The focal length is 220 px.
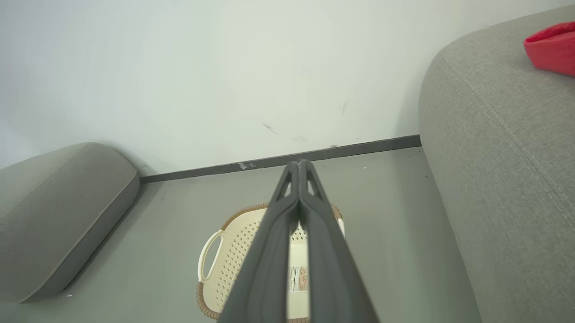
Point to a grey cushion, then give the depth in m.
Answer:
(58,206), 0.692 m

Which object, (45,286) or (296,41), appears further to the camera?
(45,286)

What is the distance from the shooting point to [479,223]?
0.247 metres

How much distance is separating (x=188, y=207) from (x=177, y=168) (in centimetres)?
23.8

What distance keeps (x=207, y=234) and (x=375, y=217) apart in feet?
1.701

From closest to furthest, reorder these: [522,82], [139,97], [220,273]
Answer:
[522,82] → [220,273] → [139,97]

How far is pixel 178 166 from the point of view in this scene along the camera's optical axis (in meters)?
0.990

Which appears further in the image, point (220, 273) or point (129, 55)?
point (129, 55)

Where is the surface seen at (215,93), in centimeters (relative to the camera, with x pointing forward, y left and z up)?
(67.0, 22.1, 20.6)

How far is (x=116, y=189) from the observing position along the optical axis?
88.8 centimetres

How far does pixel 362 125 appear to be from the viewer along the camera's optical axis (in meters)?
0.649

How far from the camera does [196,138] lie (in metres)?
0.834

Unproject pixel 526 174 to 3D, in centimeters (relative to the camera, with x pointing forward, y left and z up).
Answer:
(19.2, -21.3, -1.2)

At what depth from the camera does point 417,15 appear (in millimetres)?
431

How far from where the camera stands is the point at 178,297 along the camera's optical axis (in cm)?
59.3

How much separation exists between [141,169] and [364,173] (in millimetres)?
1035

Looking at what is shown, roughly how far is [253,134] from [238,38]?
308mm

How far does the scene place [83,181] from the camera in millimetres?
788
